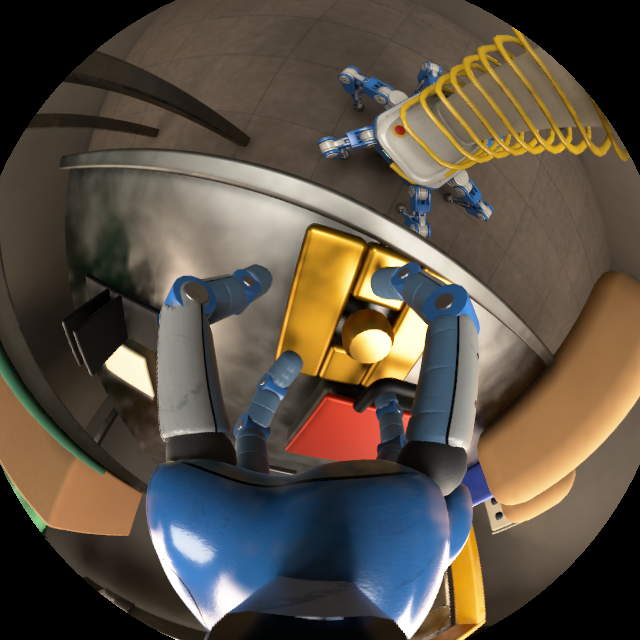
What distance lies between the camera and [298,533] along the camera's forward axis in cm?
1.8

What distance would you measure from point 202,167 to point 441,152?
2.314 ft

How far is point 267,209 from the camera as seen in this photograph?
126 millimetres

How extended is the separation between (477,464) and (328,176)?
1.16 metres

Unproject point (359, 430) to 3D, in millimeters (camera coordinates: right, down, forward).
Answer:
(40, 113, 194)

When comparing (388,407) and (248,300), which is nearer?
(248,300)

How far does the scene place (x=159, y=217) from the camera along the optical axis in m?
0.12

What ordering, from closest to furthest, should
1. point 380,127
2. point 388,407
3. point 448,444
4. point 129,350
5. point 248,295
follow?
point 448,444 < point 248,295 < point 388,407 < point 129,350 < point 380,127

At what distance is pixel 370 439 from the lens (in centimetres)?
20.5

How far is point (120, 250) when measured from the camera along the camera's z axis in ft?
0.44

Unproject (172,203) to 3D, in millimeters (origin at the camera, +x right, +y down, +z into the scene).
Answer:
(-114, -90, 118)

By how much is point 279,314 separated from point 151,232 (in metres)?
0.14

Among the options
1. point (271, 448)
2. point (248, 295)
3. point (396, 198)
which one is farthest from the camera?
point (396, 198)

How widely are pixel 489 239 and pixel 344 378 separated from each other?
116.9 cm

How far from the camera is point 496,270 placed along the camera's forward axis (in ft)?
2.90

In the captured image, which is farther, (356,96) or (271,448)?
(356,96)

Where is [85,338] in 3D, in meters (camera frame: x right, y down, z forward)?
(-0.210, 0.017, 0.104)

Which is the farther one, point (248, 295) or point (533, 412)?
point (533, 412)

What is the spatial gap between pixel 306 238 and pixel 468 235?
3.537 ft

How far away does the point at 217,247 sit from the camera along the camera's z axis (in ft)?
0.45

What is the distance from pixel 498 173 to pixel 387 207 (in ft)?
2.28

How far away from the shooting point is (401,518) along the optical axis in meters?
0.02

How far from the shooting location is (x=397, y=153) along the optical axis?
0.46 meters
